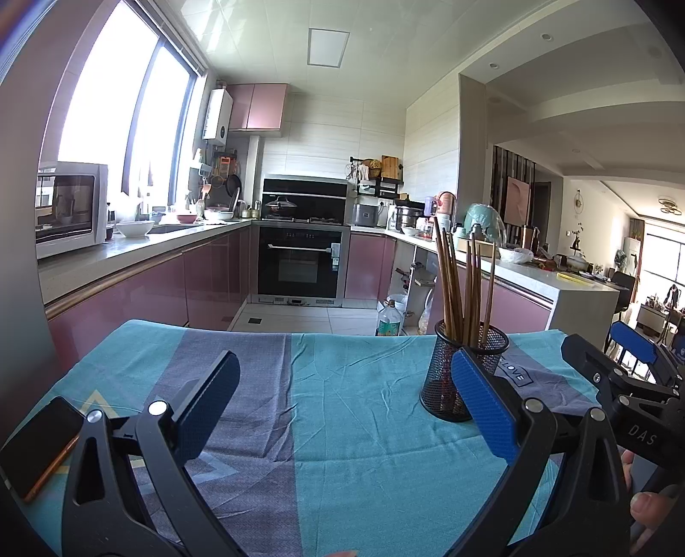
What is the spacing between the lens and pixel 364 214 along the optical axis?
245.3cm

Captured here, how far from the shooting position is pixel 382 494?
0.160 meters

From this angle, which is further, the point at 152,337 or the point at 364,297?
the point at 364,297

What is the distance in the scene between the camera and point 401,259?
2.125 metres

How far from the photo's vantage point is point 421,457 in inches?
7.93

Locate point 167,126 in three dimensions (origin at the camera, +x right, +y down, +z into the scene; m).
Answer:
(-1.399, -1.187, 1.472)

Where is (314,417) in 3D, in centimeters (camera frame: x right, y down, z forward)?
(-3.2, 14.9, 24.9)

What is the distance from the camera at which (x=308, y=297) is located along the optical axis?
2.485 metres

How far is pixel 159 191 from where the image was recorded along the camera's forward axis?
5.327ft

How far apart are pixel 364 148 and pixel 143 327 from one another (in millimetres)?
2837

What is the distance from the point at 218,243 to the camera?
4.357ft

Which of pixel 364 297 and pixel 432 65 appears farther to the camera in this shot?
pixel 364 297

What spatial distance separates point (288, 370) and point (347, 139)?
282.3 centimetres

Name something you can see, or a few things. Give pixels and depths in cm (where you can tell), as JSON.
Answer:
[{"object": "phone", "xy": [41, 446]}, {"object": "cup", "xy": [444, 377], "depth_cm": 26.9}]

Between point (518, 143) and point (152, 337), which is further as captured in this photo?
point (518, 143)

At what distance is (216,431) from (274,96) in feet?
9.302

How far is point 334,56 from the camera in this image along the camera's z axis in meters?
1.628

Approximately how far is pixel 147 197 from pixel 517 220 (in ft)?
13.049
